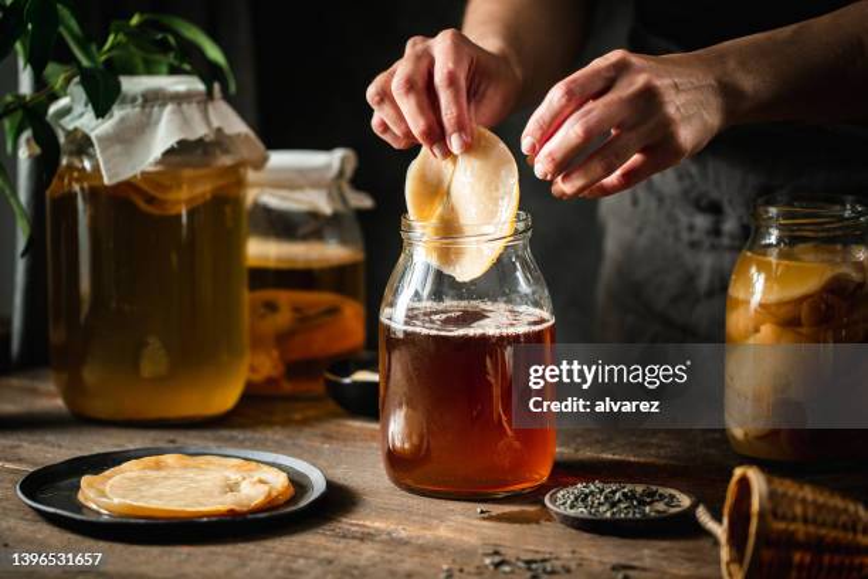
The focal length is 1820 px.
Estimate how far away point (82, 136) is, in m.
1.264
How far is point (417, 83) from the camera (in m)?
1.119
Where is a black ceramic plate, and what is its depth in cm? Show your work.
Position in the image: (74, 514)
Edge pixels: (17, 491), (324, 486)
Span in the image = sqrt((324 - 17)^2 + (491 - 486)^2) = 307 px
True span: about 18.7 cm
Depth = focal length * true span / span in the image = 1820 * 18.7 / 307 = 110.9 cm
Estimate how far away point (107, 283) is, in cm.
126.6
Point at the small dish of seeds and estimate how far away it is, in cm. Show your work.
Position in the image: (619, 507)
Edge pixels: (546, 505), (695, 507)
Span in the image = sqrt((695 - 546)^2 + (507 - 505)^2) = 149 px
True span: about 8.7 cm
Depth = focal length * true span / span in the image = 1820 * 8.7 / 149 = 106.3 cm
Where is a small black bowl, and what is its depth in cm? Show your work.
Position in the image: (353, 385)
Edge pixels: (345, 358), (370, 417)
Span in the image = sqrt((370 - 345)^2 + (417 - 358)^2) = 64 px
True span: about 4.6 cm
Depth = focal length * true span / span in the image = 1820 * 4.6 / 64 = 130.8 cm
